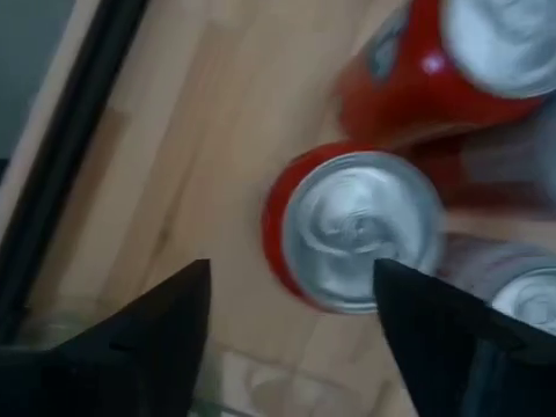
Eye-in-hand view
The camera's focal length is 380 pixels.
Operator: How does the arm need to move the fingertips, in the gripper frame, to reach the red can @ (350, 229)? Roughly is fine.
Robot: Right by 2 cm, up by 1 cm, forward by 2 cm
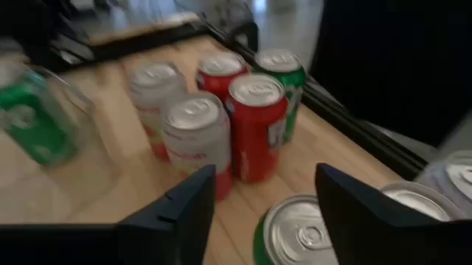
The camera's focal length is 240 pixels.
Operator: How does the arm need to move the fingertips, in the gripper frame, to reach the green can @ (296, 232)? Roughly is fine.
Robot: Right by 2 cm, down by 4 cm, forward by 1 cm
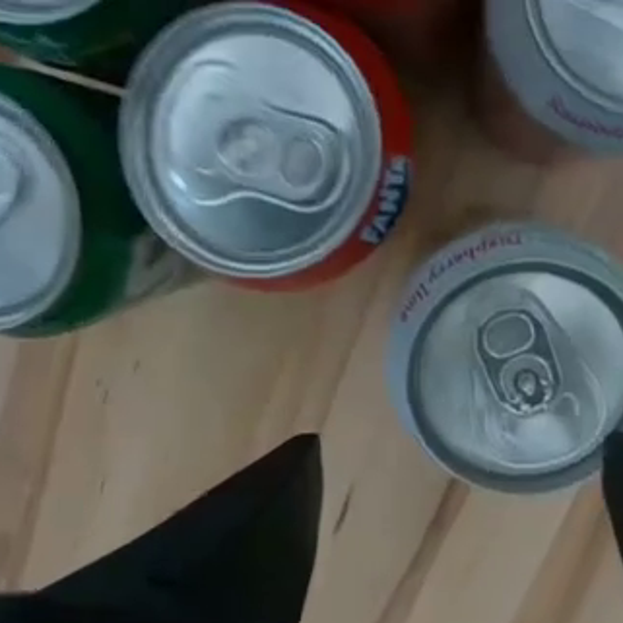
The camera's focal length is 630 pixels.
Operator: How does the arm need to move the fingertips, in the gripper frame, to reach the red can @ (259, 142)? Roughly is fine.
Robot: Left by 4 cm, up by 5 cm, forward by 4 cm
